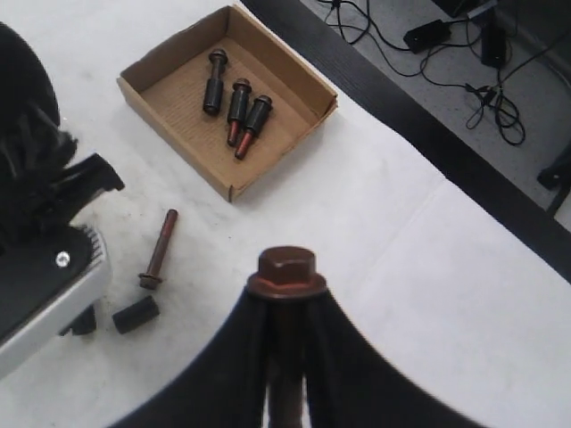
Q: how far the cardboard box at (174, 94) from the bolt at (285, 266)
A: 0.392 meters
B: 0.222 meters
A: A
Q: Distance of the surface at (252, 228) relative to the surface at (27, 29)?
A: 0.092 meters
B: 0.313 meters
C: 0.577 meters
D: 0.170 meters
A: B
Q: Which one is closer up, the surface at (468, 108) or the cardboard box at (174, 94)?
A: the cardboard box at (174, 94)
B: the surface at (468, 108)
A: A
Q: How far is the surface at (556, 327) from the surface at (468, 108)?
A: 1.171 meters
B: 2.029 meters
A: A
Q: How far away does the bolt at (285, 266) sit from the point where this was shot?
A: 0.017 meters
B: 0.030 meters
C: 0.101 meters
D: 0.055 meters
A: C
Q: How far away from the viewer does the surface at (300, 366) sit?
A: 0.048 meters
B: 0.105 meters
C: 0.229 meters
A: B
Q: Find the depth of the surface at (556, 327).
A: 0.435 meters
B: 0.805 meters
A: A
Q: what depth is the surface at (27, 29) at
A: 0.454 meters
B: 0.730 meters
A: A
